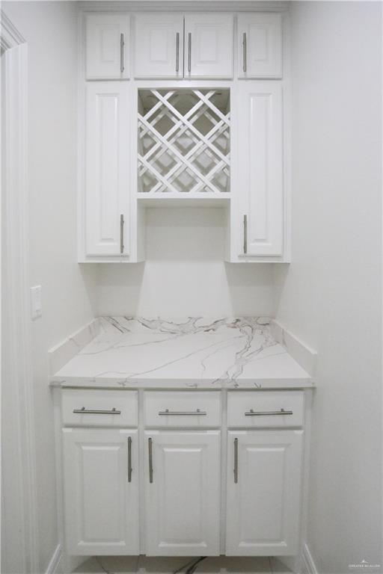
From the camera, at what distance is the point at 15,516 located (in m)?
1.08

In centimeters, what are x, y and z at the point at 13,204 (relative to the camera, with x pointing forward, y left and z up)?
(102, 58, 27)

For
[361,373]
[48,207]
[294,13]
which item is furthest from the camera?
[294,13]

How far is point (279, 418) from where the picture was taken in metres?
1.29

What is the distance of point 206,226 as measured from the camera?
1.89 metres

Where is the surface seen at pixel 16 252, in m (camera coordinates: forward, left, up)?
(1.03, 0.58, 0.11)

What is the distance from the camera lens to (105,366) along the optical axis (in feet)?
4.53

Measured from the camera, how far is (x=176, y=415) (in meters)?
1.29

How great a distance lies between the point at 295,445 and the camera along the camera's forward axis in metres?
1.30

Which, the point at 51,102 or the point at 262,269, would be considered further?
the point at 262,269

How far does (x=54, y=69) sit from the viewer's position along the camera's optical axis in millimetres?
1283

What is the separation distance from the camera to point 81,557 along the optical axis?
141 centimetres

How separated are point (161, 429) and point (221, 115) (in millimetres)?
1512

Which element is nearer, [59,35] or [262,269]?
[59,35]

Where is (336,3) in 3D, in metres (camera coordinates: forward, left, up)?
(1.10, -0.51, 1.00)

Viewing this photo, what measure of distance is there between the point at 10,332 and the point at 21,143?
628mm

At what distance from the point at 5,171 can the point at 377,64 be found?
1.15 m

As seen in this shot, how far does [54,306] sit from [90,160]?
769 mm

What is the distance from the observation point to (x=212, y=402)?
4.25 feet

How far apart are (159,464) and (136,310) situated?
2.91ft

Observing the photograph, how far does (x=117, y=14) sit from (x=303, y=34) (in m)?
0.91

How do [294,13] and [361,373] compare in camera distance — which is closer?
[361,373]

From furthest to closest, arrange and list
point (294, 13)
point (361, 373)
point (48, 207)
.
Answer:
point (294, 13) > point (48, 207) > point (361, 373)
